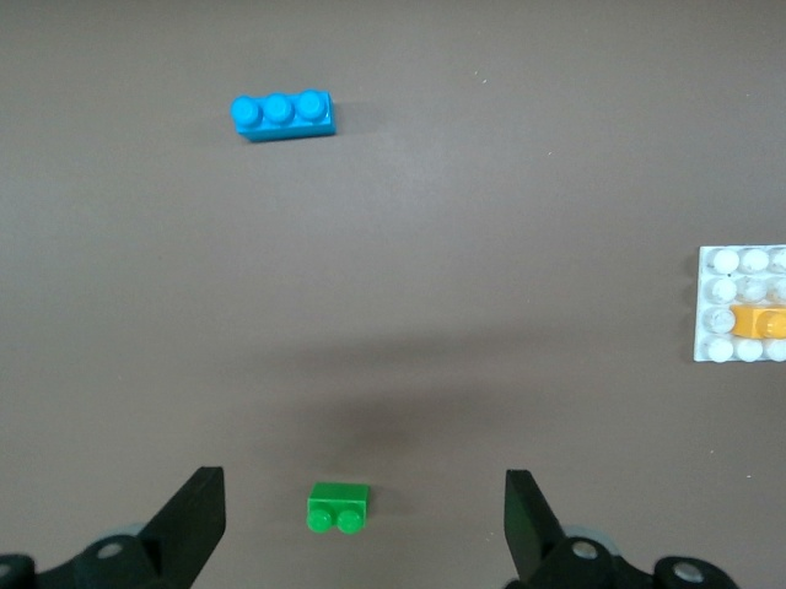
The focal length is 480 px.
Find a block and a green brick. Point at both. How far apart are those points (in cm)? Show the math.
Block: pixel (759, 323), depth: about 48.7 cm
Green brick: pixel (338, 507), depth: about 50.7 cm
Gap across the image: about 48.0 cm
Depth gap = 50.7 - 48.7 = 2.0 cm
Straight-line distance = sqrt(gap across the image^2 + depth gap^2) = sqrt(48.0^2 + 2.0^2) = 48.0 cm
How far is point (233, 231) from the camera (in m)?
0.51
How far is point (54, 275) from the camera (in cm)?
52.1
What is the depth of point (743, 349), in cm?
51.2
